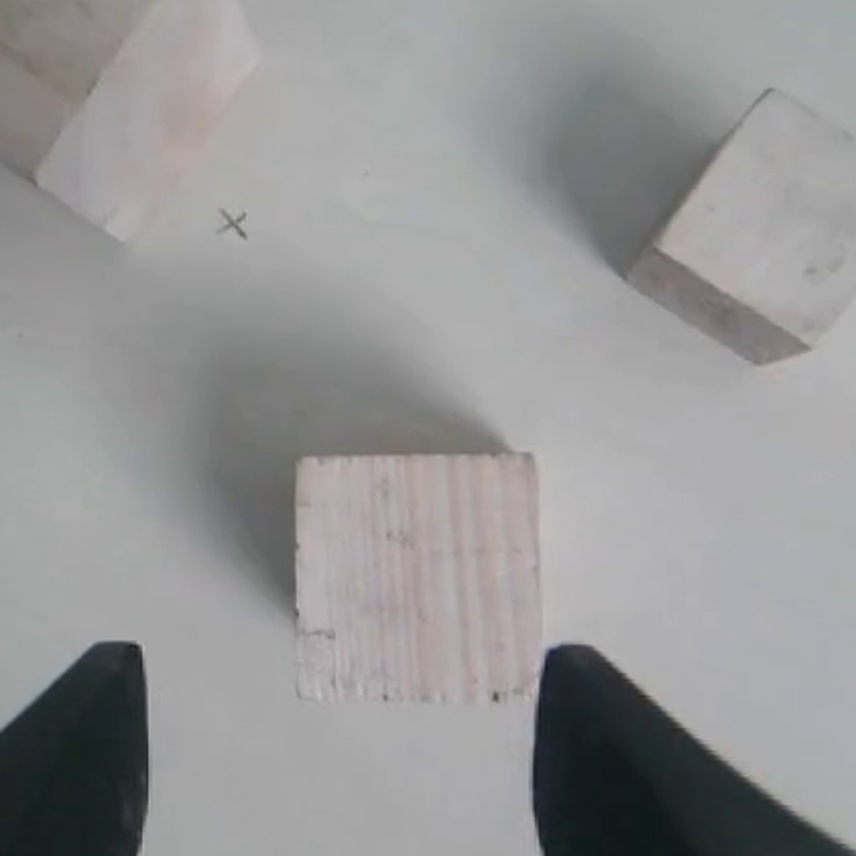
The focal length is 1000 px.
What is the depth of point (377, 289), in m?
0.254
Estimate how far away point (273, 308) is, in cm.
25.8
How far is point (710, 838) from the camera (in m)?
0.077
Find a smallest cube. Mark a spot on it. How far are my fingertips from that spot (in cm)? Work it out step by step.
Where the fingertips would meet: at (334, 706), depth: about 12.0 cm
Smallest cube: at (769, 222), depth: about 20.4 cm
Ahead = object depth - fingertip depth = 20.4 - 12.0 = 8.4 cm
Right of the fingertips: about 8.7 cm
Down from the fingertips: about -7.6 cm
Distance = sqrt(ahead^2 + right^2 + down^2) = sqrt(8.4^2 + 8.7^2 + (-7.6)^2) = 14.3 cm
